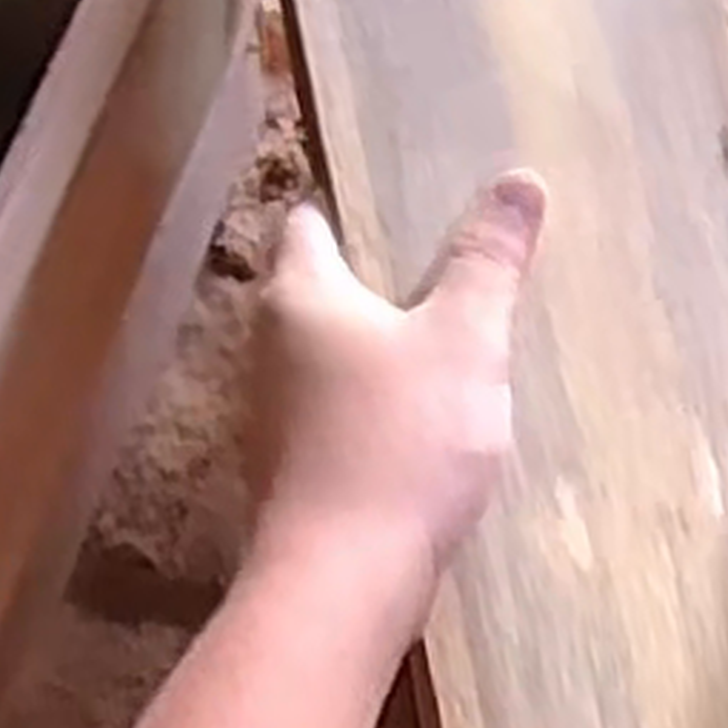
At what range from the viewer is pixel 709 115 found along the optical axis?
48.4cm

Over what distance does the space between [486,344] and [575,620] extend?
77 millimetres

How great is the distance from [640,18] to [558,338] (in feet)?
0.337

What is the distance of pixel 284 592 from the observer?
15.42 inches

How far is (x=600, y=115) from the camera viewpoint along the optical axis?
48.6 cm

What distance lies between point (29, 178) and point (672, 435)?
0.222 m

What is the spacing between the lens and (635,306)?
18.39 inches

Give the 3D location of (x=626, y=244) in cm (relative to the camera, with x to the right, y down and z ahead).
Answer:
(7.5, -3.4, 47.5)

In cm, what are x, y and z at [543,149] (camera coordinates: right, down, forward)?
(5.2, -6.1, 48.0)

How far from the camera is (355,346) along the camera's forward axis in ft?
1.427

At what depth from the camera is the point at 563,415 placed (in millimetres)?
457

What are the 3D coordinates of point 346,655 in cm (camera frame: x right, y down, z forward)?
(-0.4, 6.7, 38.6)

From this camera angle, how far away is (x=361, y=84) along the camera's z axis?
1.604ft

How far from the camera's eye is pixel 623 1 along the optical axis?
494 millimetres

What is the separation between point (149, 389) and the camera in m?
0.755

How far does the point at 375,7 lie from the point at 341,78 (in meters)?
0.024
